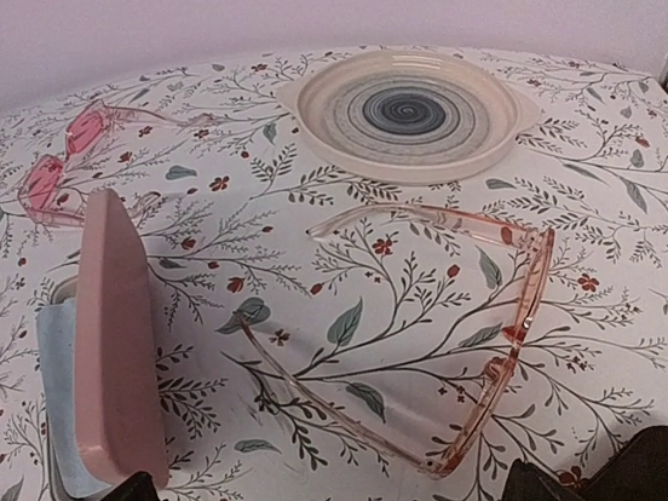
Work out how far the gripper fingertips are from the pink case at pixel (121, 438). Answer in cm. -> 9.5 cm.
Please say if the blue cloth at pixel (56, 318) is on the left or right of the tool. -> Left.
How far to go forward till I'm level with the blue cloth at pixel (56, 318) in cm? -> 14.9 cm.
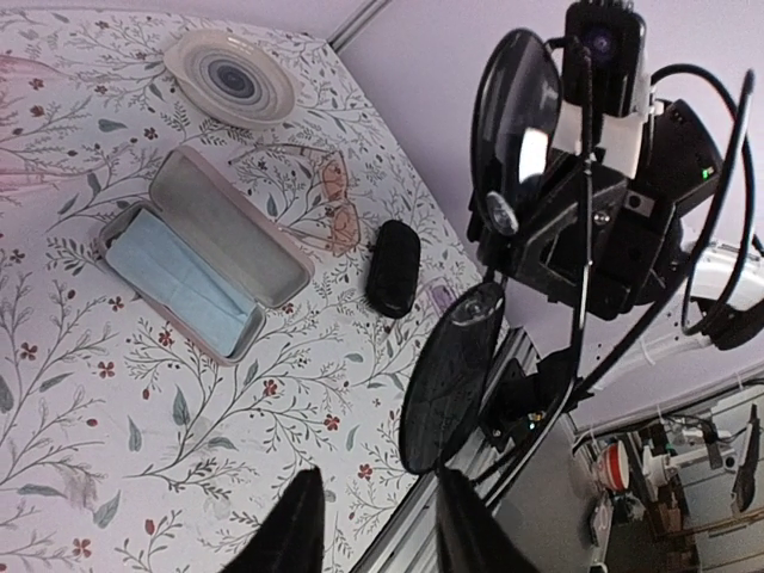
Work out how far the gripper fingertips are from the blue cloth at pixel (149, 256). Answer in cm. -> 29.8 cm.
